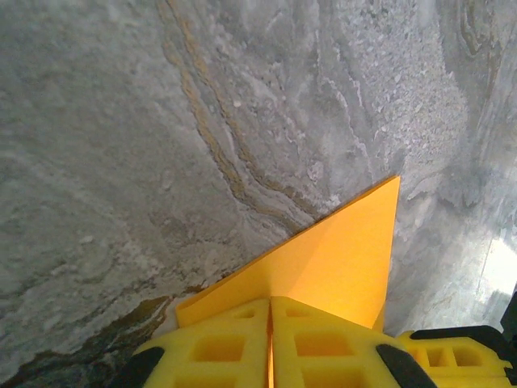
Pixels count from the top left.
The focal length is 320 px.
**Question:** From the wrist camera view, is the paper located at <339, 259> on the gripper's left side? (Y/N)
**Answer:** N

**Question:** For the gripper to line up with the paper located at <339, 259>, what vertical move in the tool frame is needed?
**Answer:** up by 0.2 centimetres

